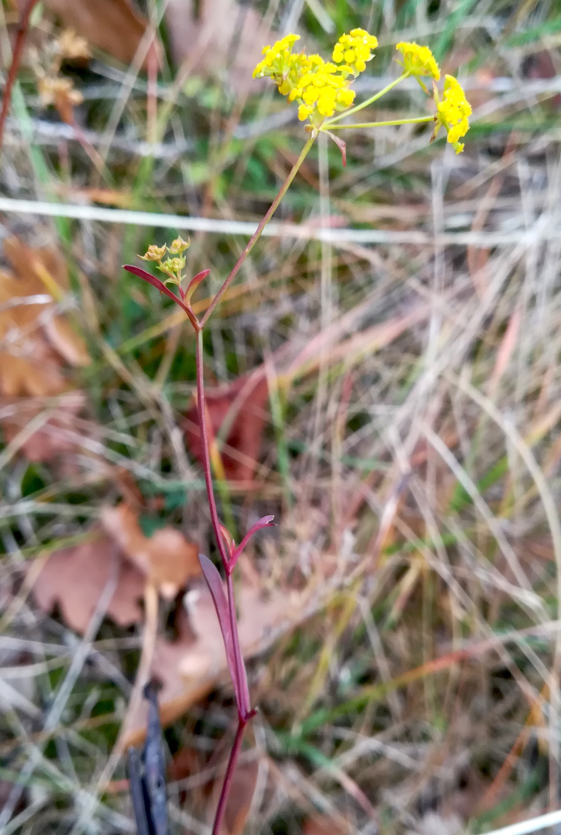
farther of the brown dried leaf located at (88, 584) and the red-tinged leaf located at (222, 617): the brown dried leaf
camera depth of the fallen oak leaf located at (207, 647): 21.2 centimeters
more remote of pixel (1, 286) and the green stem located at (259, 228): pixel (1, 286)
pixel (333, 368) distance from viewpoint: 24.0 centimeters
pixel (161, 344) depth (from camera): 23.5 centimeters
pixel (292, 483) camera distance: 23.3 centimeters
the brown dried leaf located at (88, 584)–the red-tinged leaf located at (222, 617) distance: 11.0 centimeters
